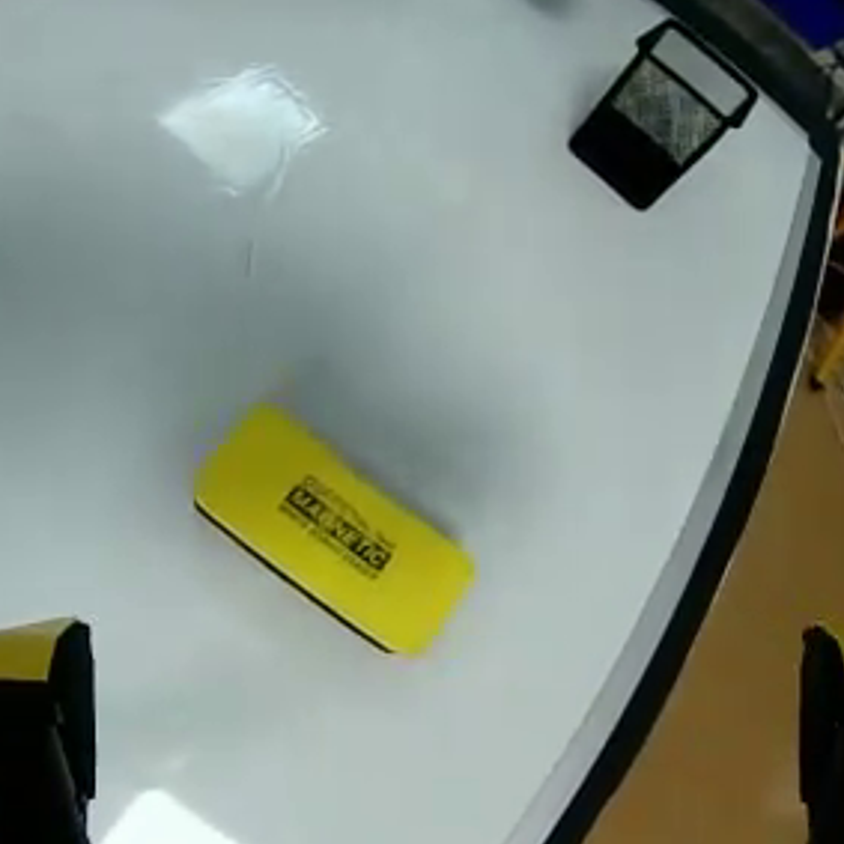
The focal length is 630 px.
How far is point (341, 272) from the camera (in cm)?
30.6
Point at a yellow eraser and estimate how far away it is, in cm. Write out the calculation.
Location: (275, 490)
Opposite edges: (222, 446), (443, 618)
Size in the image = √((443 − 222)² + (618 − 446)²) = 280 px
Real size ≈ 10.7 cm
Distance from the camera = focal length × real size ÷ size in the image = 630 × 10.7 ÷ 280 = 24.1 cm
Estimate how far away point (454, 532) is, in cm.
27.2
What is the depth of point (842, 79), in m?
1.444
